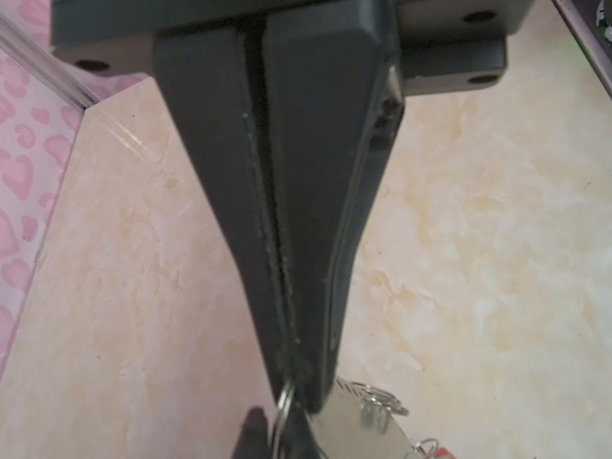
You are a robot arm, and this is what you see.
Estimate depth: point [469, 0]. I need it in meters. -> 0.086 meters
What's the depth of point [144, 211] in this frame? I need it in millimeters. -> 552 millimeters
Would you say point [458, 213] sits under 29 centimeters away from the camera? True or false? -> false
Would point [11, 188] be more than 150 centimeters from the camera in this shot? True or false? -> false
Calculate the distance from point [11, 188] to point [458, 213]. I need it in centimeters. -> 64.0 centimeters
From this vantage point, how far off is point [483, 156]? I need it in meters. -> 0.383 meters
